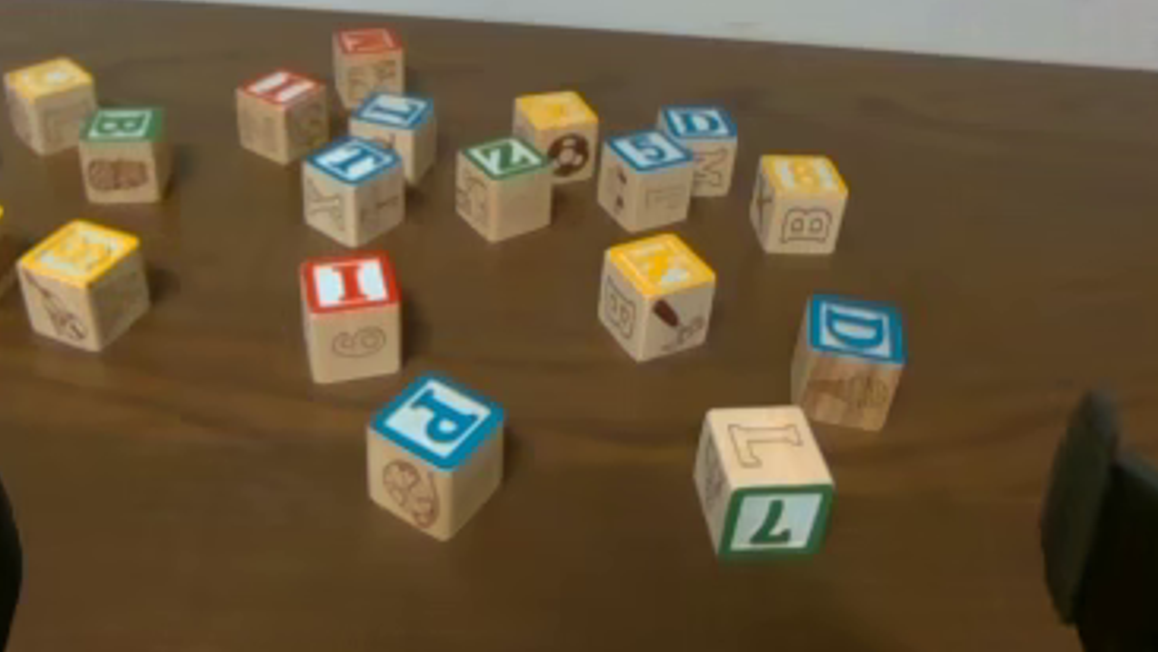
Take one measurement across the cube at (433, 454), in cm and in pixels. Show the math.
Actual span ≈ 4.1 cm
Edges: (402, 518), (465, 390)
Span in pixels = sqrt((465 - 402)^2 + (518 - 390)^2) = 143 px
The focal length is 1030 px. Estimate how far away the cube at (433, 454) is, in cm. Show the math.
Depth = focal length * actual span / span in pixels = 1030 * 4.1 / 143 = 29.5 cm
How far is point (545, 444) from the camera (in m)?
0.331
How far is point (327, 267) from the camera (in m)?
0.351
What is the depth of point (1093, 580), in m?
0.090
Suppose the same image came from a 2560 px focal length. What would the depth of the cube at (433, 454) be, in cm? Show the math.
Depth = focal length * actual span / span in pixels = 2560 * 4.1 / 143 = 73.4 cm
